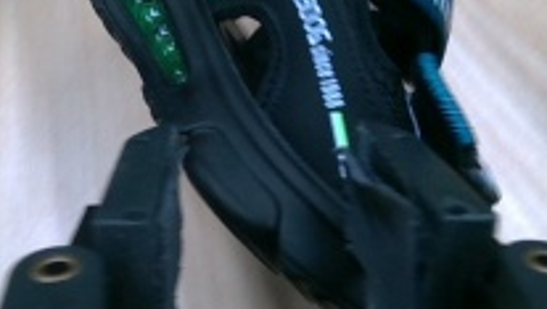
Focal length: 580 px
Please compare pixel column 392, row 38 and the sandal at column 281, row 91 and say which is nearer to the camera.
The sandal at column 281, row 91 is nearer.
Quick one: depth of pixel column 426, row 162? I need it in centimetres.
It's roughly 8.9 cm from the lens.
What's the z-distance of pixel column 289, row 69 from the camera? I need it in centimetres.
13.6 cm.
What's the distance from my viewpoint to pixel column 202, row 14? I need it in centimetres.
About 14.6 cm.
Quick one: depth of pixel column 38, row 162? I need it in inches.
The camera is 8.2 in from pixel column 38, row 162.
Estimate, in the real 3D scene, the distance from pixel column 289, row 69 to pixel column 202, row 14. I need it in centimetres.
Somewhere around 2.9 cm.
